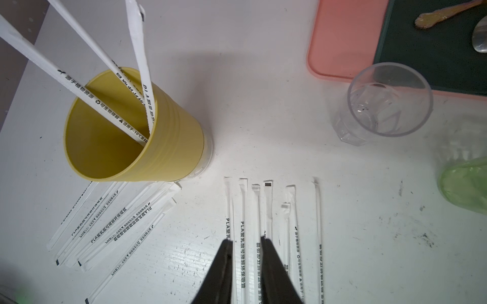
Query: How far left/right, up/down and in/out from the fingertips is the gripped straw seen at (78,90), in mm?
Result: left 178 mm; up 60 mm; forward 125 mm
